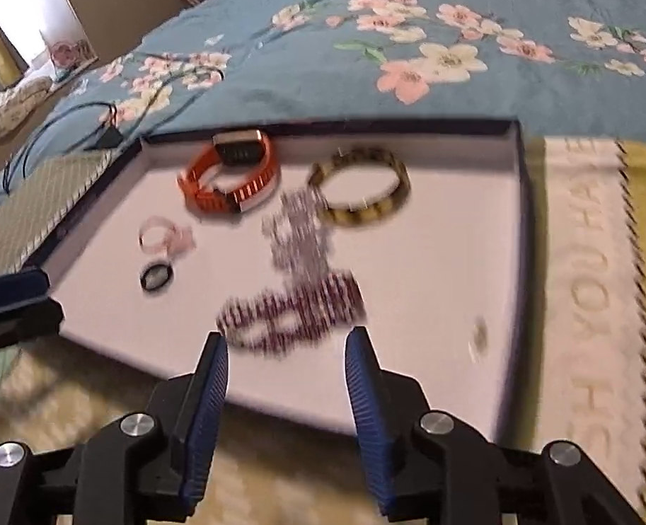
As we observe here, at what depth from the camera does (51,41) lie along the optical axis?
205.3cm

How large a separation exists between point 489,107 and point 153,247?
1.153 feet

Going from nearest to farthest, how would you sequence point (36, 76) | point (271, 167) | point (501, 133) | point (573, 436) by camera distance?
point (573, 436) < point (501, 133) < point (271, 167) < point (36, 76)

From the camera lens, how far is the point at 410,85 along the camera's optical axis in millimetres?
452

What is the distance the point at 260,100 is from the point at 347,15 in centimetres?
24.9

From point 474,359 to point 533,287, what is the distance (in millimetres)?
48

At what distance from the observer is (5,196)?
2.505 feet

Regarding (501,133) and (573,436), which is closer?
(573,436)

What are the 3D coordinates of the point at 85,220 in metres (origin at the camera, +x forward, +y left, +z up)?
(0.298, 0.182, 0.031)

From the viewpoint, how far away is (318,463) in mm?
160

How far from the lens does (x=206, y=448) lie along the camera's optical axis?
8.3 centimetres

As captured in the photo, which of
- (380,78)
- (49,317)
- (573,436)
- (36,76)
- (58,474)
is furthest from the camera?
(36,76)

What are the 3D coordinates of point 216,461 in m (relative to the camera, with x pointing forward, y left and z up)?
(0.169, 0.044, -0.086)

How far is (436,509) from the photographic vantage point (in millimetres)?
66

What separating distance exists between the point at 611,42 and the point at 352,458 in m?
0.716

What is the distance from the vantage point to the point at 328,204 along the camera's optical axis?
0.259 m

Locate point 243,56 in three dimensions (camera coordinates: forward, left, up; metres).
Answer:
(0.812, 0.159, 0.423)

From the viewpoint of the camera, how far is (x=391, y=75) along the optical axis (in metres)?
0.468

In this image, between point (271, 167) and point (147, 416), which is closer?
point (147, 416)

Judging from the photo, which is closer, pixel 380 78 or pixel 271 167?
pixel 271 167

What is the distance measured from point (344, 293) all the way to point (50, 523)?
0.537 ft

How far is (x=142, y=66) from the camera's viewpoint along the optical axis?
94.8 centimetres

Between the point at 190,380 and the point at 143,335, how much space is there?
149 mm
